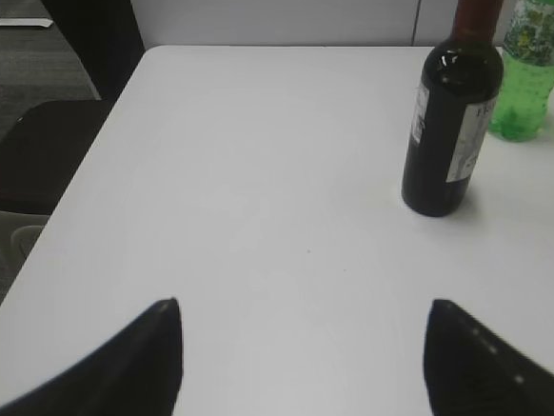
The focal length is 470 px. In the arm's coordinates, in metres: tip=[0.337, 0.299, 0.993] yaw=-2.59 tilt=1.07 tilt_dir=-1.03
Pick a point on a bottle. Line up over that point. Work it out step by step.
Bottle: pixel (463, 71)
Going straight down, the gripper lands: below the picture
Error right in the picture ≈ 0.117 m
Error up in the picture ≈ 0.237 m
Picture right, in the arm's axes = (cos(yaw), sin(yaw)) = (cos(-2.59), sin(-2.59)) = (-0.852, -0.524)
Picture up, in the arm's axes = (-sin(yaw), cos(yaw)) = (0.524, -0.852)
Move = error right × picture right + error up × picture up = 0.117 × (-0.852, -0.524) + 0.237 × (0.524, -0.852) = (0.025, -0.263) m
Goal = tip + move = (0.337, 0.299) + (0.025, -0.263) = (0.362, 0.036) m
Distance to move = √(0.025² + (-0.263)²) = 0.264 m
Lined up to begin with (within 0.02 m)? 0.264 ≥ 0.02, so no
